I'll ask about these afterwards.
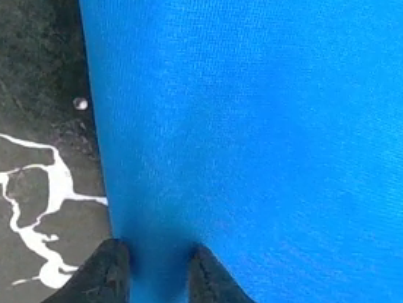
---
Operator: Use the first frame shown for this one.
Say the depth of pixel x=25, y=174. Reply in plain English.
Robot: 6.1 inches, roughly.
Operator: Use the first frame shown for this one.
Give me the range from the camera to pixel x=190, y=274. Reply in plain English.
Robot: The depth is 5.3 inches.
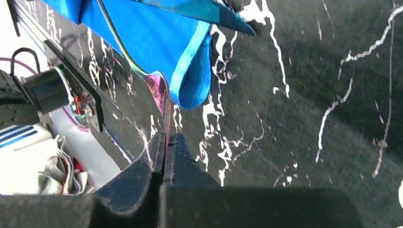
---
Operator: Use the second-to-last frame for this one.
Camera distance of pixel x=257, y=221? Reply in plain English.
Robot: Around 5.8 inches.
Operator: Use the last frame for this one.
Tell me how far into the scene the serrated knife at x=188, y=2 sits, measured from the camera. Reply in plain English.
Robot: 7.6 inches, roughly.
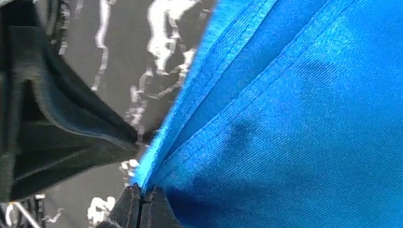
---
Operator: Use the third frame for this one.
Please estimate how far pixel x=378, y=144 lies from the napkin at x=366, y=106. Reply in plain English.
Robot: approx 0.5 inches
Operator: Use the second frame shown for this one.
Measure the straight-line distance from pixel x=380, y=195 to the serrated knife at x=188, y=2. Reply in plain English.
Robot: ~5.7 inches
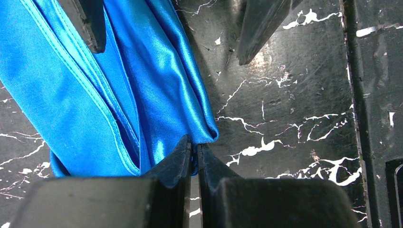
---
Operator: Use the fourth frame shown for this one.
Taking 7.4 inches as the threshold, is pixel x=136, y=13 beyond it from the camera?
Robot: No
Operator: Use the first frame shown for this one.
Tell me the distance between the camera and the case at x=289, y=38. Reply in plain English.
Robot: Roughly 4.9 inches from the viewpoint.
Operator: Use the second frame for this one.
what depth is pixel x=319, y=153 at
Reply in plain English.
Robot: The camera is 6.8 inches from pixel x=319, y=153.
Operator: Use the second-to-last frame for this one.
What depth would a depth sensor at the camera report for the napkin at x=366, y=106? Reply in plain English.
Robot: The depth is 5.7 inches.
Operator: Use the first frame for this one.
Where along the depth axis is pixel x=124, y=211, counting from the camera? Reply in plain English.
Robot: Close to 5.6 inches.
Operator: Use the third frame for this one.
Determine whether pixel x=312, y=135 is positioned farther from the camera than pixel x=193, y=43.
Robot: No
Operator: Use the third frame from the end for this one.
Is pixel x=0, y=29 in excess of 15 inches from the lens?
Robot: Yes
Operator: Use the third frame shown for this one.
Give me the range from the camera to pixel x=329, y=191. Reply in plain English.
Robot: Depth: 5.9 inches.
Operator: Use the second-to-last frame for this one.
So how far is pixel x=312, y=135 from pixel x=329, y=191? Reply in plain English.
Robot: Best guess: 0.8 inches.
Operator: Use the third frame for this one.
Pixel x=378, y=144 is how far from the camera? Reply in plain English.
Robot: I'd say 5.6 inches.
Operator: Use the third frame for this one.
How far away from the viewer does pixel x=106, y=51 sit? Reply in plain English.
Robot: Pixel x=106, y=51 sits about 10.1 inches away.
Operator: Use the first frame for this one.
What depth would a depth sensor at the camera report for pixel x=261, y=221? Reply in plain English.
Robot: Roughly 5.9 inches from the viewpoint.
